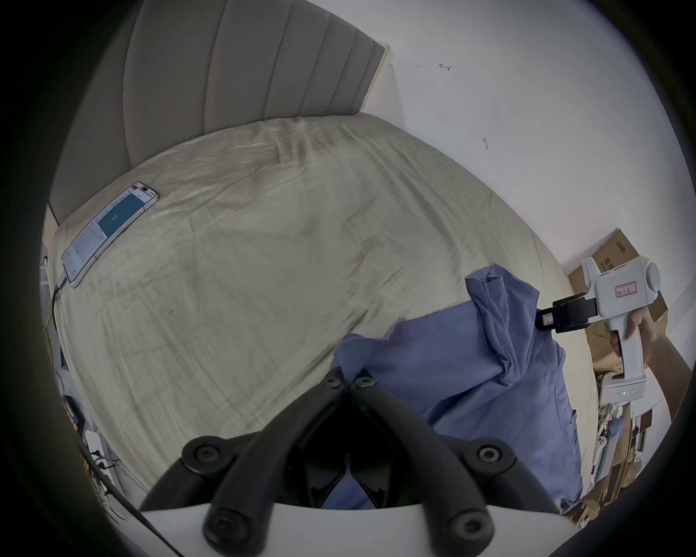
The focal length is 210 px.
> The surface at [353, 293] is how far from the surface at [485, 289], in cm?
They're about 19.0 cm apart.
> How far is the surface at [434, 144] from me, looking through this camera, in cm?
Estimated at 78.9 cm.
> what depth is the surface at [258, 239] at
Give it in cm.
18.4 cm, roughly.
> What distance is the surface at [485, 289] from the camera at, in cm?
That's 24.0 cm.
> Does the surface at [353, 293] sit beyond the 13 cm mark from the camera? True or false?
True
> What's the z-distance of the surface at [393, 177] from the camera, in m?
It's 0.362 m away.
